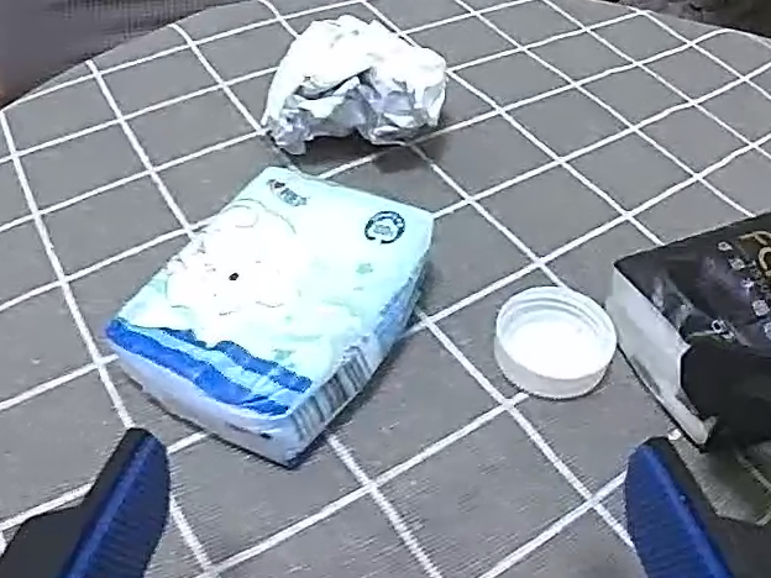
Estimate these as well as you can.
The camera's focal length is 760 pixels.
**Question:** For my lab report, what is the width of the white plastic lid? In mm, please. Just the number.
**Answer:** 32

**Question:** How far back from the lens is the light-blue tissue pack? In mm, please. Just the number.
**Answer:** 178

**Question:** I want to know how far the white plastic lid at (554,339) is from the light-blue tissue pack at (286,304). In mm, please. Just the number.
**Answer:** 69

